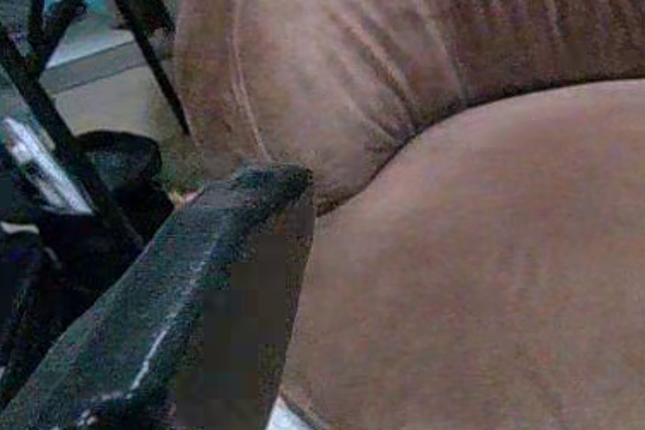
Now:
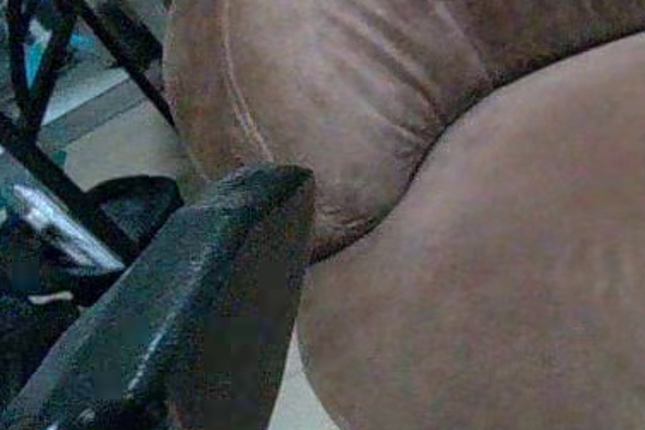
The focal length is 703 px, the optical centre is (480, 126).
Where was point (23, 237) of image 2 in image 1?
[4, 168]
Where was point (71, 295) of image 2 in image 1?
[36, 229]
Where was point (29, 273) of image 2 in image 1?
[3, 202]
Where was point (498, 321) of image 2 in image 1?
[425, 301]
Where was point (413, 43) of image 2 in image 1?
[400, 52]
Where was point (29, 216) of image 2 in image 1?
[15, 149]
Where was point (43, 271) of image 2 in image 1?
[16, 203]
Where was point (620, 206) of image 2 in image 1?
[550, 223]
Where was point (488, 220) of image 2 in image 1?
[435, 216]
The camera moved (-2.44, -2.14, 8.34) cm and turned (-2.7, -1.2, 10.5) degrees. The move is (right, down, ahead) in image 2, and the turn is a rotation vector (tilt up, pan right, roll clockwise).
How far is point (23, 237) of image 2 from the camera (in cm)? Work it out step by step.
Same point in image 1: (4, 168)
Lens distortion: small
Without the rotation = (4, 168) rotated by (2.7, 1.2, -10.5) degrees = (39, 218)
Disparity in y = 218 − 237 = -19 px
Pixels from centre = 218 − 126 = 92 px
Depth = (focal length × move down − pixels from centre × move ahead) / disparity = (703 × (-2.14) − 92 × 8.34) / (-19) = (-1504.42 − 767.28) / (-19) = -2271.7 / (-19) = 119.6 cm
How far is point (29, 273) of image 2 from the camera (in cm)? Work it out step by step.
Same point in image 1: (3, 202)
Lens distortion: small
Without the rotation = (3, 202) rotated by (2.7, 1.2, -10.5) degrees = (46, 250)
Disparity in y = 250 − 273 = -23 px
Pixels from centre = 250 − 126 = 124 px
Depth = (focal length × move down − pixels from centre × move ahead) / disparity = (703 × (-2.14) − 124 × 8.34) / (-23) = (-1504.42 − 1034.16) / (-23) = -2538.58 / (-23) = 110.4 cm
